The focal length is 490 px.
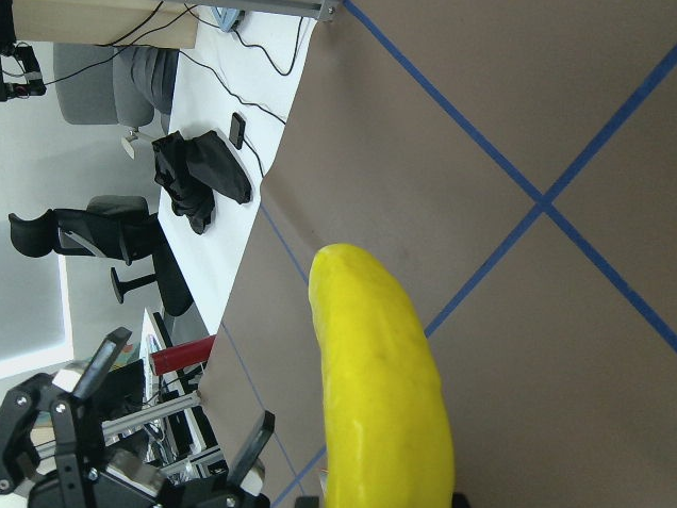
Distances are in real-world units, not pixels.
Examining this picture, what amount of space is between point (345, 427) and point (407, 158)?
50.9 cm

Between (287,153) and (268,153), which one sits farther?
(268,153)

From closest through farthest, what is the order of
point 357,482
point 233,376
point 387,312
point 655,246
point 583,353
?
point 357,482, point 387,312, point 655,246, point 583,353, point 233,376

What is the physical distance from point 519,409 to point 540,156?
285 millimetres

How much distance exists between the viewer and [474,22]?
19.73 inches

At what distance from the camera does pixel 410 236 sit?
647 mm

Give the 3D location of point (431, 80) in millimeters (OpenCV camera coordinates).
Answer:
(107, -199, 562)

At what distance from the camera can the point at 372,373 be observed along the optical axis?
156 millimetres

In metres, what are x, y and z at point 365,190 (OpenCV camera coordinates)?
(0.039, -0.092, 0.705)

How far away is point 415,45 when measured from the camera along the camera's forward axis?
0.570 metres

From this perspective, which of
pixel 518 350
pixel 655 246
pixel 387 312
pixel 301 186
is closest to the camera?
pixel 387 312

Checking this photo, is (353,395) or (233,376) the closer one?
(353,395)

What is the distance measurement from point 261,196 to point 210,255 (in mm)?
436

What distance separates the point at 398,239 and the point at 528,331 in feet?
0.701

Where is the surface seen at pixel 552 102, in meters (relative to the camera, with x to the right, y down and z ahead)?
(0.197, -0.139, 0.451)

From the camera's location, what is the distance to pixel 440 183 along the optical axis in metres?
0.585

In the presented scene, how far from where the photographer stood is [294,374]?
0.990m

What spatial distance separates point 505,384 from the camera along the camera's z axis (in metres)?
0.568

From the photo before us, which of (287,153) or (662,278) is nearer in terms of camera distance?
(662,278)

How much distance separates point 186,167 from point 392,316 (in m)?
1.114

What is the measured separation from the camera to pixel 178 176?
1.186 m

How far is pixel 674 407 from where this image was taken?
420 mm

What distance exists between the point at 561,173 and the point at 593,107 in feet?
0.208
